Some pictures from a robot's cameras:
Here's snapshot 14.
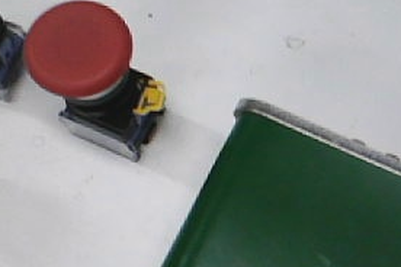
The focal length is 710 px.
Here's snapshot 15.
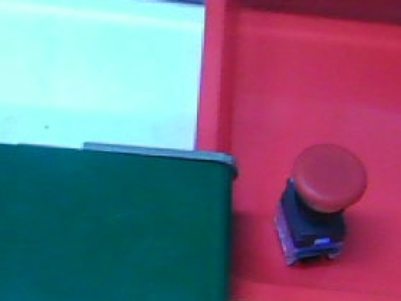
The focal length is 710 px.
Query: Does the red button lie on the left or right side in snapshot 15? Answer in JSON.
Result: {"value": "right"}
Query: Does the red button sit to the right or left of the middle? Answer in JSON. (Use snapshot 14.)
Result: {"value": "left"}
